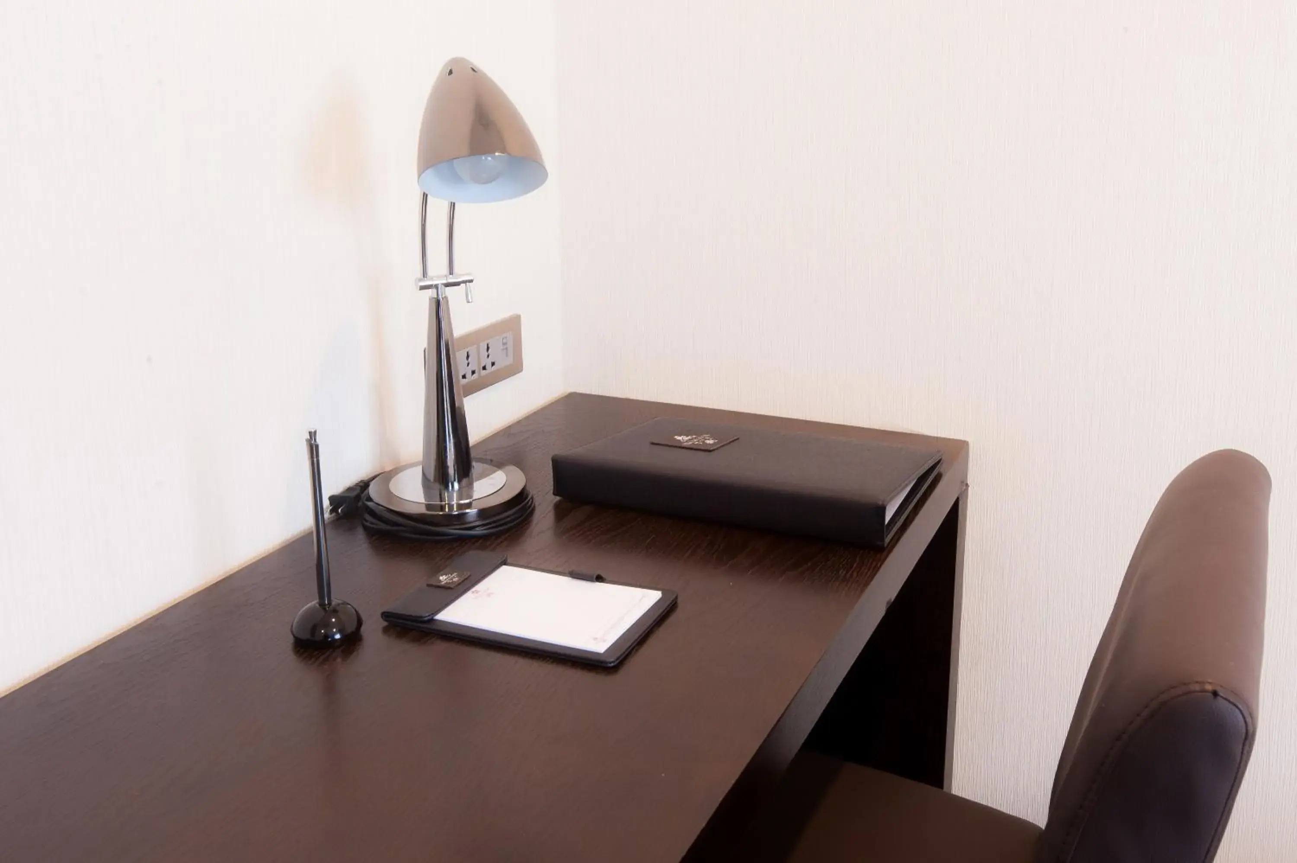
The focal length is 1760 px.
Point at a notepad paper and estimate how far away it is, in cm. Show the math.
Position in the image: (550, 608)
Edge pixels: (449, 605), (643, 613)
Apparent size = √((643 - 449)² + (613 - 605)²) = 194 px
True size ≈ 15.4 cm
Distance from the camera = focal length · true size / apparent size = 1760 · 15.4 / 194 = 139.7 cm
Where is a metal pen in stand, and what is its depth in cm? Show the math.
Position in the image: (324, 608)
Edge pixels: (311, 431), (327, 647)
Apparent size = √((327 - 311)² + (647 - 431)²) = 217 px
True size ≈ 16.5 cm
Distance from the camera = focal length · true size / apparent size = 1760 · 16.5 / 217 = 133.8 cm
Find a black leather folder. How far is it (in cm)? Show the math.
Position in the image: (754, 479)
Edge pixels: (551, 460), (925, 487)
Apparent size = √((925 - 551)² + (487 - 460)²) = 375 px
True size ≈ 33.7 cm
Distance from the camera = focal length · true size / apparent size = 1760 · 33.7 / 375 = 158.2 cm
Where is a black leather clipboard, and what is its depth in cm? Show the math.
Position in the image: (483, 567)
Edge pixels: (397, 601), (651, 630)
Apparent size = √((651 - 397)² + (630 - 601)²) = 256 px
True size ≈ 20.2 cm
Distance from the camera = focal length · true size / apparent size = 1760 · 20.2 / 256 = 138.9 cm
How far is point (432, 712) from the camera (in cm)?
125.6
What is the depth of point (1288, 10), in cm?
160.7
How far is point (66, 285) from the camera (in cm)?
131.0
